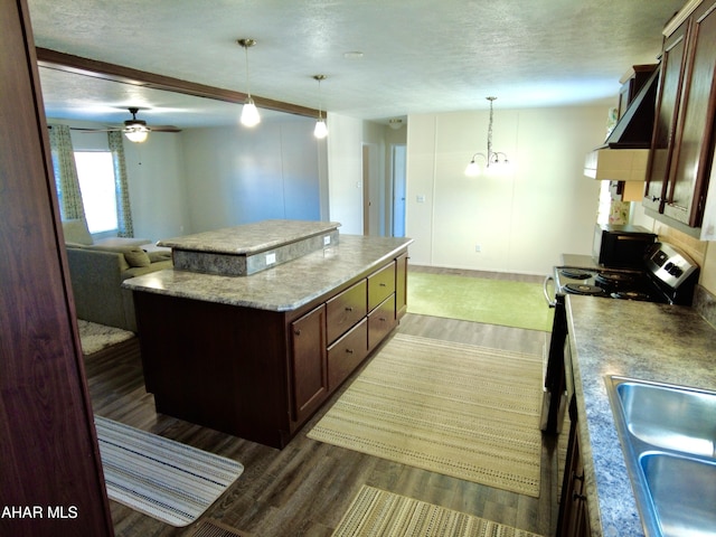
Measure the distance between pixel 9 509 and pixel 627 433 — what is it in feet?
5.50

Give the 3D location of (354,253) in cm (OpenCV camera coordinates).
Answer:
(-3, -13, 355)

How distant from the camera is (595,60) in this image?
3.24 meters

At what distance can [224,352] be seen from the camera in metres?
2.47

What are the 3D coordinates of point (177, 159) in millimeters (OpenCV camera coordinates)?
(-3729, -2251, 8836)

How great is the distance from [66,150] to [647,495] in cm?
817

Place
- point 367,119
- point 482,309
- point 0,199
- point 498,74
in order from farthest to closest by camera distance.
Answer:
point 367,119, point 482,309, point 498,74, point 0,199

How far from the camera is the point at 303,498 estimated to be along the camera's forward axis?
83.8 inches

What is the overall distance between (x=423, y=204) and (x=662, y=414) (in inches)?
223

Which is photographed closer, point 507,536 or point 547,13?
point 507,536

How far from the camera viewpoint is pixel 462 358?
145 inches

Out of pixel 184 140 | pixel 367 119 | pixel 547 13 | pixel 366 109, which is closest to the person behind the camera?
pixel 547 13

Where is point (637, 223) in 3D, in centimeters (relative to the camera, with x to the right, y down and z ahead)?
(235, -38, 361)

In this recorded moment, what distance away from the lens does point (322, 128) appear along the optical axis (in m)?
4.14

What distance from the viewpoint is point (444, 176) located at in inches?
261

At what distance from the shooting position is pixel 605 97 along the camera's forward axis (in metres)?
4.96

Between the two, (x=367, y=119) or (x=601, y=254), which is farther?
(x=367, y=119)

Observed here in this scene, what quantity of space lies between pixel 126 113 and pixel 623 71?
20.9ft

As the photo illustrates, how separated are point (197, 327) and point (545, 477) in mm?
2078

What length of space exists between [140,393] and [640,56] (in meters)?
4.36

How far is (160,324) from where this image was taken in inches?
103

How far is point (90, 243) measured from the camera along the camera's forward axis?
6.35 metres

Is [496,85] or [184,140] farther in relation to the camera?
[184,140]
